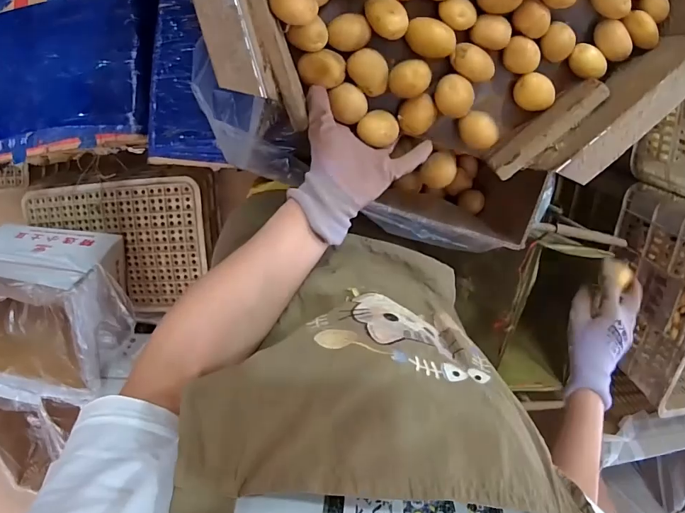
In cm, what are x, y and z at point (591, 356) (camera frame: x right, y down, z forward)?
(27.6, 10.8, 42.1)

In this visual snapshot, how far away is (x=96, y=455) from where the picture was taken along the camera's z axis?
19.9cm

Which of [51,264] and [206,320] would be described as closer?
[206,320]

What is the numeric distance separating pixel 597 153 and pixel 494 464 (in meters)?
0.323

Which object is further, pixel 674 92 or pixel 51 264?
pixel 51 264

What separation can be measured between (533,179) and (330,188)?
1.124 ft

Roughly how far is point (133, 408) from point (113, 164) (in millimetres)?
975

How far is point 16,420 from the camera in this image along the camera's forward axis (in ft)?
2.893

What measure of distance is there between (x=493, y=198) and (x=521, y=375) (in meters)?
0.363

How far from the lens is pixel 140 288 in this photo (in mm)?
1085

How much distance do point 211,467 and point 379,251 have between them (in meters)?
0.352

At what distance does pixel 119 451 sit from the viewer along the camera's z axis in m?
0.205

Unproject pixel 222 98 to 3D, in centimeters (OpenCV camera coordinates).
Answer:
(-14.9, -19.8, 50.9)

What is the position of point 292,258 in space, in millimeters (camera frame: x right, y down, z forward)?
(-42, 1, 374)

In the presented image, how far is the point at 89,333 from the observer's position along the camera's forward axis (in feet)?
2.548

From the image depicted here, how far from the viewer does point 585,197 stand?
90.8 centimetres

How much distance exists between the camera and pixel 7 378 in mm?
791

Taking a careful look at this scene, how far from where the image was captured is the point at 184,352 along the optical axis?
307mm

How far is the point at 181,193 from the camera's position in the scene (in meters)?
1.003

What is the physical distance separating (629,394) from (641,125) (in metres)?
0.728
